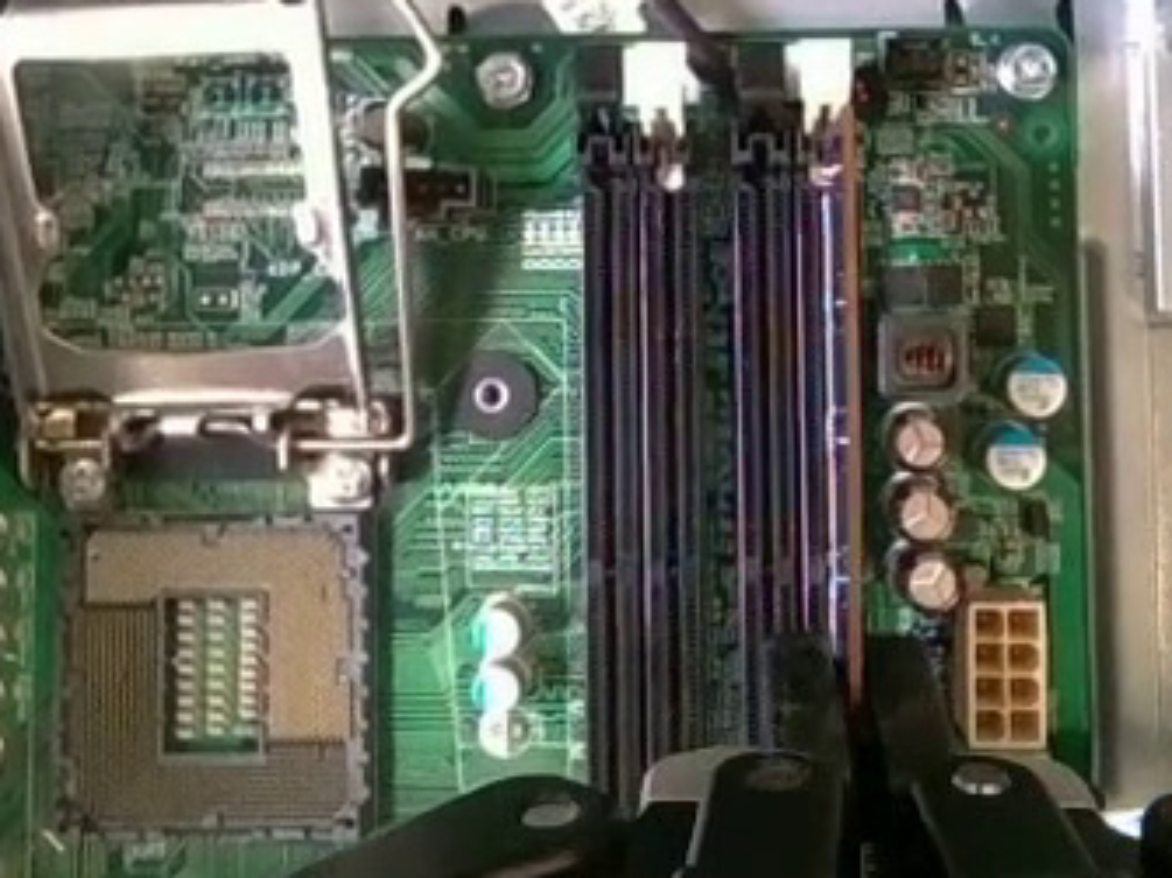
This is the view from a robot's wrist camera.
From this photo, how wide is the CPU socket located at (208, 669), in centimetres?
Around 4.0 centimetres, I'd say.
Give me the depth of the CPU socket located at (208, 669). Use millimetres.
The CPU socket located at (208, 669) sits about 185 millimetres away.
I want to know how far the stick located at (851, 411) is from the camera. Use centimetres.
Roughly 17.7 centimetres from the viewpoint.
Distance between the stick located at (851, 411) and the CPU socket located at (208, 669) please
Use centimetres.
My estimate is 9.3 centimetres.
